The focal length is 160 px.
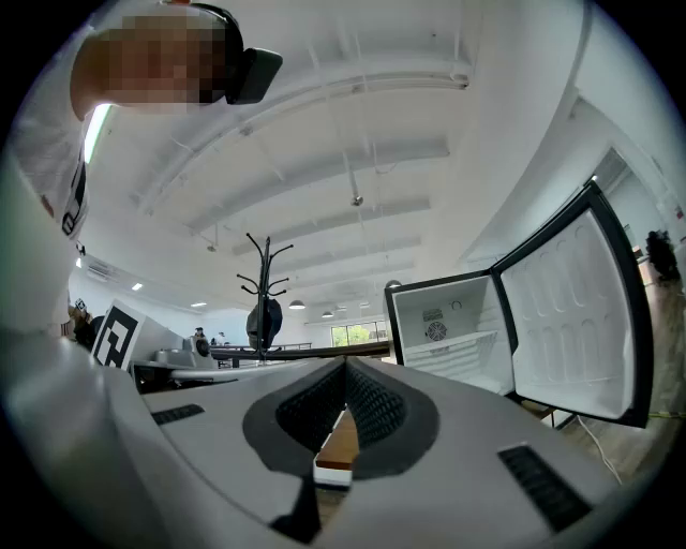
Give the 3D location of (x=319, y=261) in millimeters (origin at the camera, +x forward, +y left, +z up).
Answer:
(5608, 853, 488)

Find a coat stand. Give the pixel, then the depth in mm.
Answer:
[265,281], 1225 mm

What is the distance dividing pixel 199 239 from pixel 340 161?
469.1 centimetres

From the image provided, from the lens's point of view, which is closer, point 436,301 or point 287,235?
point 436,301

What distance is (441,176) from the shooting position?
3301 mm

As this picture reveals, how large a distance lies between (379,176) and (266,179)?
8.372 ft

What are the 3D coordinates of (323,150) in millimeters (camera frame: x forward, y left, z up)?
(2722, 417, 2452)

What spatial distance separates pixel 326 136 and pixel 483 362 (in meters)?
3.708

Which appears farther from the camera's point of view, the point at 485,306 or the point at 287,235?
the point at 287,235

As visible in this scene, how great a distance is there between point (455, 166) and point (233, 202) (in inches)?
208.35

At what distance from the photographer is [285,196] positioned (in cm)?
350.0

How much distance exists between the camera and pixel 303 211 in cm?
396.8

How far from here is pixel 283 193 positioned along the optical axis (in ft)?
11.209

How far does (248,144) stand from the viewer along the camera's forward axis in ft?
7.504

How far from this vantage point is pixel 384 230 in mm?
4850

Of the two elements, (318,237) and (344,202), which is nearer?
(344,202)

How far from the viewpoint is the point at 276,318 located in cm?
110.5

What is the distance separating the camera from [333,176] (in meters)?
3.207
